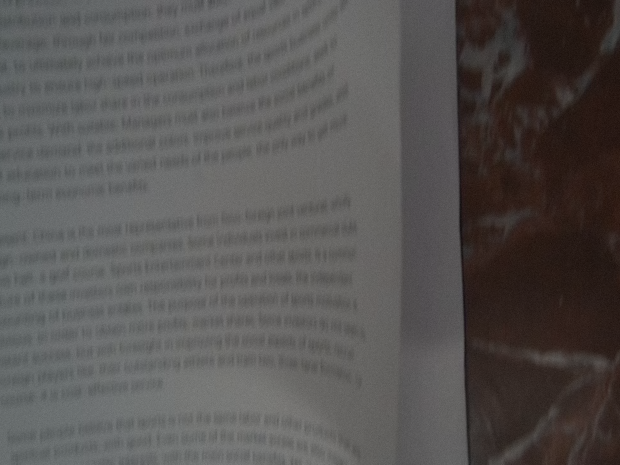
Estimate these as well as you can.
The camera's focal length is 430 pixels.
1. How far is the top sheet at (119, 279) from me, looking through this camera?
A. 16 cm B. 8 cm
A. 16 cm
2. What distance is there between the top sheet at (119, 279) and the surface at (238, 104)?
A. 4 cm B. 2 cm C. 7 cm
C. 7 cm
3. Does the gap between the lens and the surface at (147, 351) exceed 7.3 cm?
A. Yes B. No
A. Yes
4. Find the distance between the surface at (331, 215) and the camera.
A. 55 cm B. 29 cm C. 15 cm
C. 15 cm
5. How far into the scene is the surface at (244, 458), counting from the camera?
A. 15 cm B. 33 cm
A. 15 cm
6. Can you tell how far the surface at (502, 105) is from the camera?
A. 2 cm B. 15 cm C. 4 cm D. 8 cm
B. 15 cm
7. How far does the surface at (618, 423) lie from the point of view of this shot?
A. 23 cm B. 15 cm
B. 15 cm
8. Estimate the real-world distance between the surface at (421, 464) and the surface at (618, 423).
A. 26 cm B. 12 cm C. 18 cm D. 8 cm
D. 8 cm
